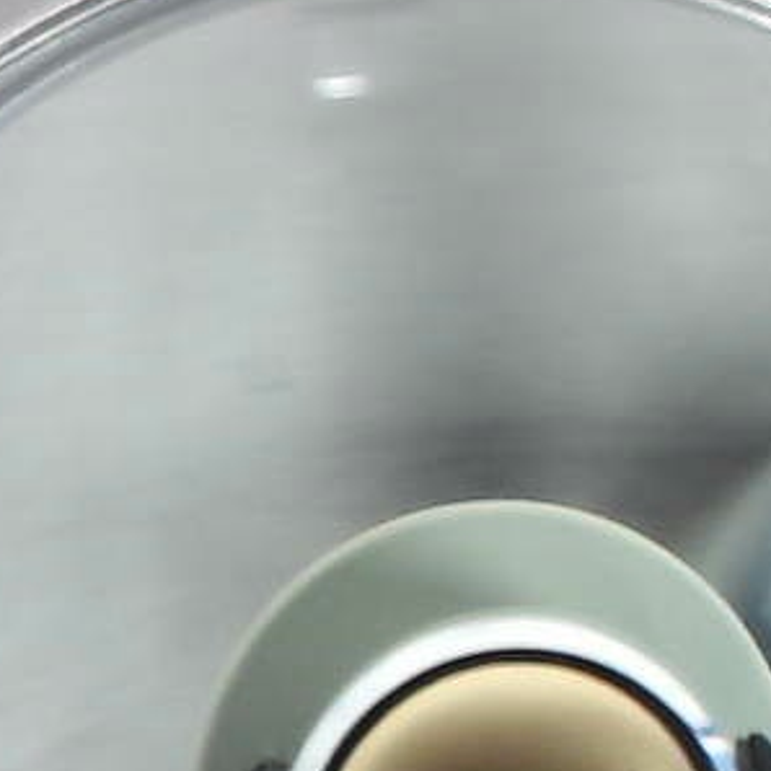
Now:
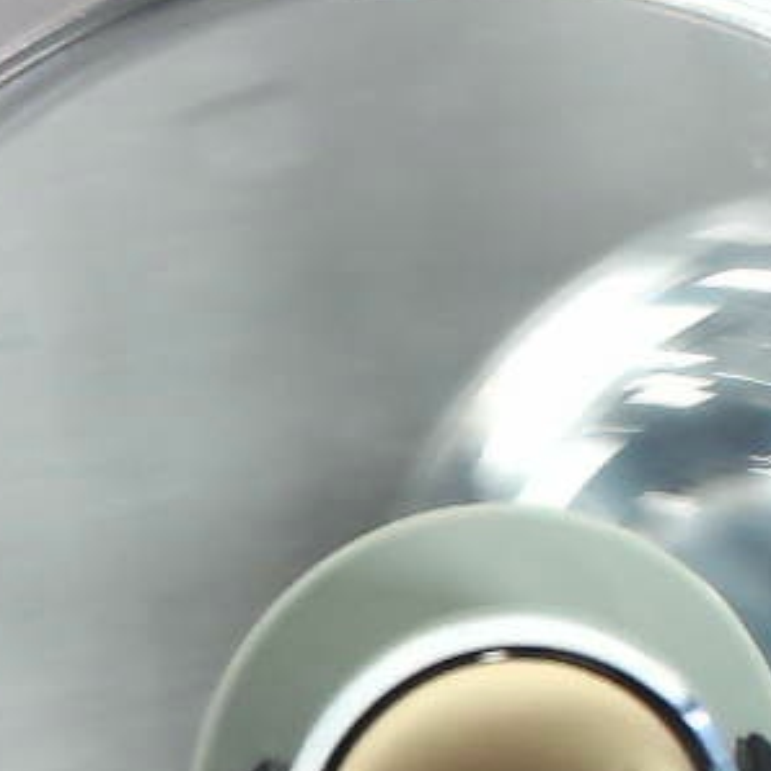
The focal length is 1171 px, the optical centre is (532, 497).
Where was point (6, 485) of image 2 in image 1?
[299, 509]
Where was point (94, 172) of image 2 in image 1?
[414, 236]
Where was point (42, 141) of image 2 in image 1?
[371, 203]
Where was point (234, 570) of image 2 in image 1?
hidden
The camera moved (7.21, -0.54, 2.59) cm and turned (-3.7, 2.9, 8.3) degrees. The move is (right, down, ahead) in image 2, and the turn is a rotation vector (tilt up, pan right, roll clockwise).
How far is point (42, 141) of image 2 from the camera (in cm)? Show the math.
Match in image 1: (371, 203)
Lens distortion: small
Without the rotation = (371, 203) rotated by (3.7, -2.9, -8.3) degrees = (259, 150)
Disparity in x = 259 − 42 = 217 px
Pixels from centre = 259 − 532 = -273 px
Depth = (focal length × move right − pixels from centre × move ahead) / disparity = (1171 × 7.21 − (-273) × 2.59) / 217 = (8442.91 − (-707.07)) / 217 = 9149.98 / 217 = 42.2 cm
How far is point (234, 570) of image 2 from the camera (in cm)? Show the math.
Match in image 1: hidden, so can't triangulate
Depth ≈ 41.0 cm
